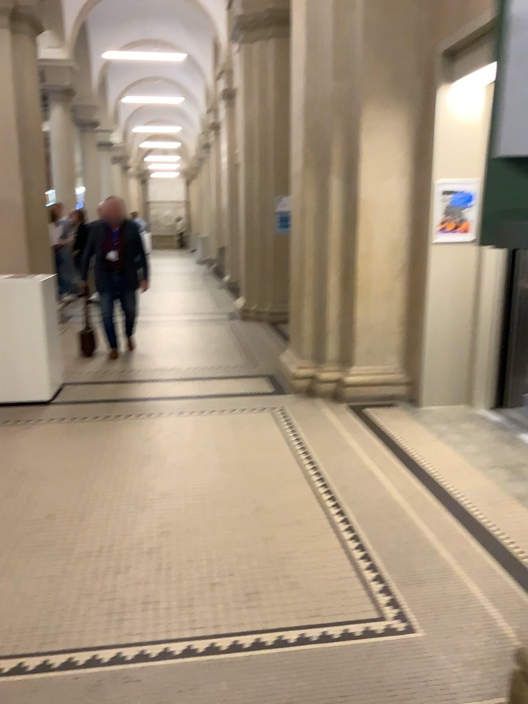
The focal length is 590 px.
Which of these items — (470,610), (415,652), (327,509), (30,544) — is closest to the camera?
(415,652)

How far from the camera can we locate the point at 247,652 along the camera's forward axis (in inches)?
79.2

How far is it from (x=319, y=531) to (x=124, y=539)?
0.91 meters

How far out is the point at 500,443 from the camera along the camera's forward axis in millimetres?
3926

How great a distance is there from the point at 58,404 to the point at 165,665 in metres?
3.09

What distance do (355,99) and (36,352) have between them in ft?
10.3

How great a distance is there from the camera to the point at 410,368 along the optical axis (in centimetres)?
478

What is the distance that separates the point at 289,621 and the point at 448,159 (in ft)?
11.5

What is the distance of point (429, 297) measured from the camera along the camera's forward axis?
450cm

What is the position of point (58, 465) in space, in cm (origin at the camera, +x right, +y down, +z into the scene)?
(-126, 70, 356)

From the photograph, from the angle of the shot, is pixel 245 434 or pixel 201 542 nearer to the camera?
pixel 201 542

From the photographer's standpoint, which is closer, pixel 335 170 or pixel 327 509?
pixel 327 509

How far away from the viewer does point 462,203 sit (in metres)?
4.31

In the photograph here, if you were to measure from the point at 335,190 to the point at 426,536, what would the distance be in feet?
9.46

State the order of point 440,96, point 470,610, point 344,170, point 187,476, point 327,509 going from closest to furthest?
point 470,610 < point 327,509 < point 187,476 < point 440,96 < point 344,170

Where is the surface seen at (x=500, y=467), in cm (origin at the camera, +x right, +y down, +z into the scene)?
(141, 70, 351)

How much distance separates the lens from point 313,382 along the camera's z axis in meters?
4.93

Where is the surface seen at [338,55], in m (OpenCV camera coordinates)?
(0.56, -2.24, 4.45)

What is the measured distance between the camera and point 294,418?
435 centimetres

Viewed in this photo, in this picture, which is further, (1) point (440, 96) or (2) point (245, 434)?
(1) point (440, 96)

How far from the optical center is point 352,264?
4766 mm

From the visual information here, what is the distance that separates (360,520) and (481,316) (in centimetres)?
230

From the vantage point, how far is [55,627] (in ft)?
6.98
